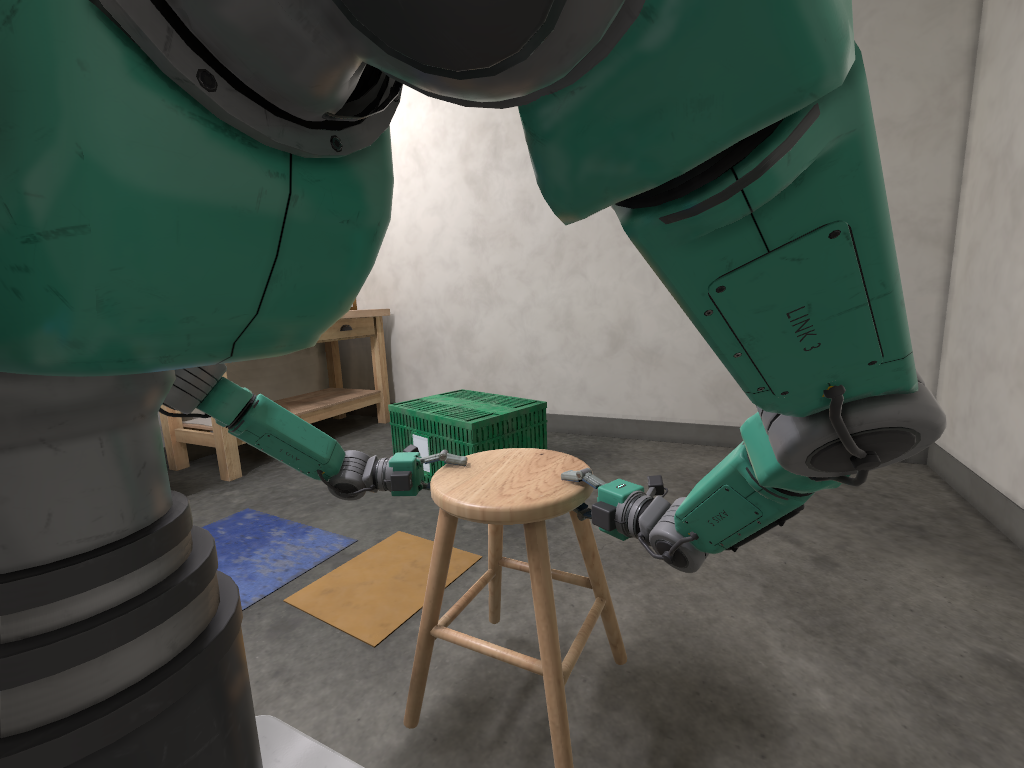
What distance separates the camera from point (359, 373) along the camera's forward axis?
11.700 feet

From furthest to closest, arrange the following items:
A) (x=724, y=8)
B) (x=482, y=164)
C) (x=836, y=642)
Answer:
(x=482, y=164)
(x=836, y=642)
(x=724, y=8)

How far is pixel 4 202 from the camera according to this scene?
132 mm

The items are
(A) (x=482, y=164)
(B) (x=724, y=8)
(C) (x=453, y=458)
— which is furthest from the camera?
(A) (x=482, y=164)

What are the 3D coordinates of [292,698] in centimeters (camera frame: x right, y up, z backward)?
(-47.4, -68.0, -99.6)

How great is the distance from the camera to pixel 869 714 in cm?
89.9

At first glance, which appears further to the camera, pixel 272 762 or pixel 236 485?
pixel 236 485

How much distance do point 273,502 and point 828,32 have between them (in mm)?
2310

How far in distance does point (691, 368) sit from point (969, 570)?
1.377 m

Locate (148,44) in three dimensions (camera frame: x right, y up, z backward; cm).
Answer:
(-9.8, 9.1, -12.4)

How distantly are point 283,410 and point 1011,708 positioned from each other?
59.05 inches

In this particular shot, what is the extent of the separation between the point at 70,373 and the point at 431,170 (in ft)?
10.344

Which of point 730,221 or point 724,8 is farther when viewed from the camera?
point 730,221

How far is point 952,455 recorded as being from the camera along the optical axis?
190.9cm

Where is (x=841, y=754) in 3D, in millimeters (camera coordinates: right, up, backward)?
(590, -663, -825)

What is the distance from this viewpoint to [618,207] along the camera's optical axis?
18.8cm

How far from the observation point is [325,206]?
0.189m

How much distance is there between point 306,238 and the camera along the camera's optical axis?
0.189 meters

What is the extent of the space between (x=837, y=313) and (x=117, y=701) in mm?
403

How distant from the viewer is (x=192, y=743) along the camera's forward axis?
262mm

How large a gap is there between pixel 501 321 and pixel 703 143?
2.843 m

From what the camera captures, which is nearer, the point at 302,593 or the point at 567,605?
the point at 567,605

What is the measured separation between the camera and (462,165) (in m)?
2.888
